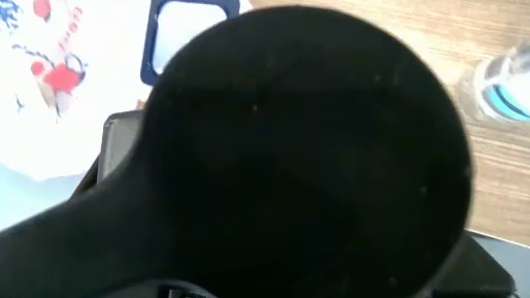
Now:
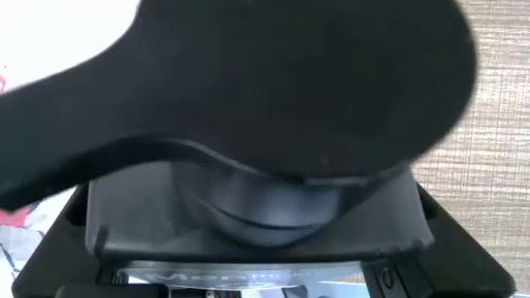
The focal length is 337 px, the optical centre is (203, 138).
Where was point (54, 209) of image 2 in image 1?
[86, 88]
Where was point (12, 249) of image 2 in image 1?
[60, 106]
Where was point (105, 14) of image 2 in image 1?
out of view
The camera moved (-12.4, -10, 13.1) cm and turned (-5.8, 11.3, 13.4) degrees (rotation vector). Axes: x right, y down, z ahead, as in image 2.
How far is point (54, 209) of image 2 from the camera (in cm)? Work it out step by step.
In image 1: (86, 88)
Lens distortion: small
With the camera's turn undone = (86, 88) rotated by (5.8, -11.3, -13.4) degrees = (-12, 86)
Parallax in y = 86 − 209 = -123 px
Pixels from centre = 86 − 138 = -52 px
Depth = (focal length × move down − pixels from centre × move ahead) ÷ parallax = (337 × (-10) − (-52) × 13.1) ÷ (-123) = (-3370 − (-681.2)) ÷ (-123) = -2688.8 ÷ (-123) = 21.9 cm
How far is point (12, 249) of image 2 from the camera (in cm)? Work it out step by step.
In image 1: (60, 106)
Lens distortion: small
With the camera's turn undone = (60, 106) rotated by (5.8, -11.3, -13.4) degrees = (-37, 113)
Parallax in y = 113 − 249 = -136 px
Pixels from centre = 113 − 138 = -25 px
Depth = (focal length × move down − pixels from centre × move ahead) ÷ parallax = (337 × (-10) − (-25) × 13.1) ÷ (-136) = (-3370 − (-327.5)) ÷ (-136) = -3042.5 ÷ (-136) = 22.4 cm
